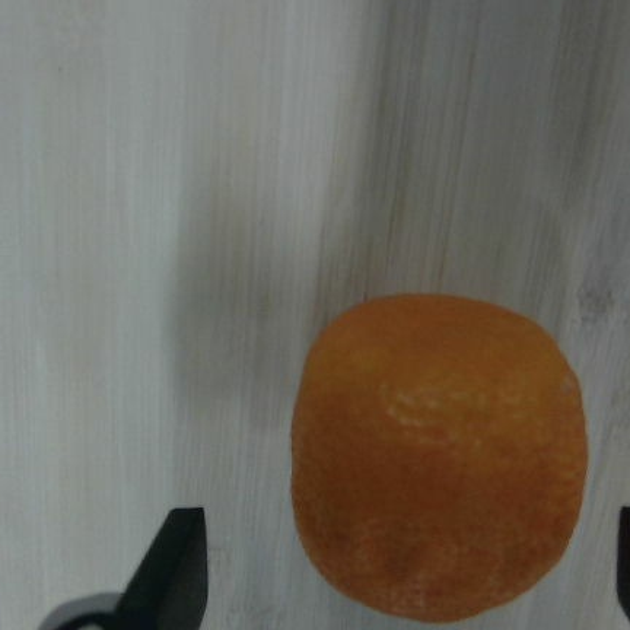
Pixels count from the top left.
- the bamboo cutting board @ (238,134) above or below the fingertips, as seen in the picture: Above.
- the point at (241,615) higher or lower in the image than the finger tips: Lower.
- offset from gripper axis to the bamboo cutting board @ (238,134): Left 43mm / up 94mm.
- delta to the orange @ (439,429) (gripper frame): Right 5mm / up 31mm / back 22mm.
